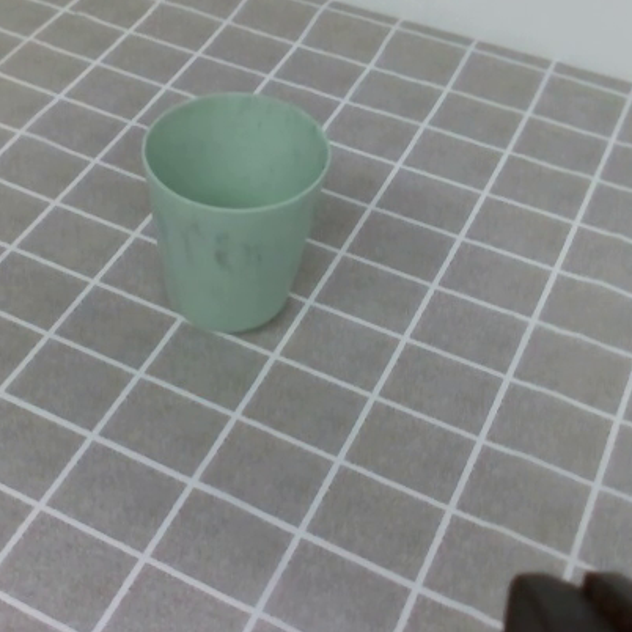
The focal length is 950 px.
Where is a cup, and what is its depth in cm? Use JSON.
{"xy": [233, 211], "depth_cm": 37.7}
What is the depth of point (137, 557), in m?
0.379
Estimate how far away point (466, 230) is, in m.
0.509
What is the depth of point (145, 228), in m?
0.498
